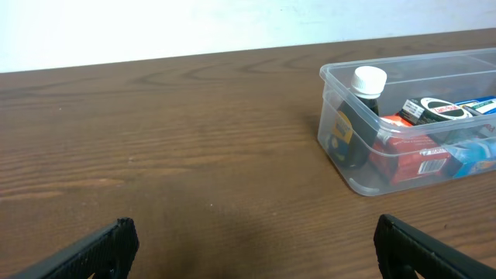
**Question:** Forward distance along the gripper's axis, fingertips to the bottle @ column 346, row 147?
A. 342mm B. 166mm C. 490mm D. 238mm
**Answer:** B

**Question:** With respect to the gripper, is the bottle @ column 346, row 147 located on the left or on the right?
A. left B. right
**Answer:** B

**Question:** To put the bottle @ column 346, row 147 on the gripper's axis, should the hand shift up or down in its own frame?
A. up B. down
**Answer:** B

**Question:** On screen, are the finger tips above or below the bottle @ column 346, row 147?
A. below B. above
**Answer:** A

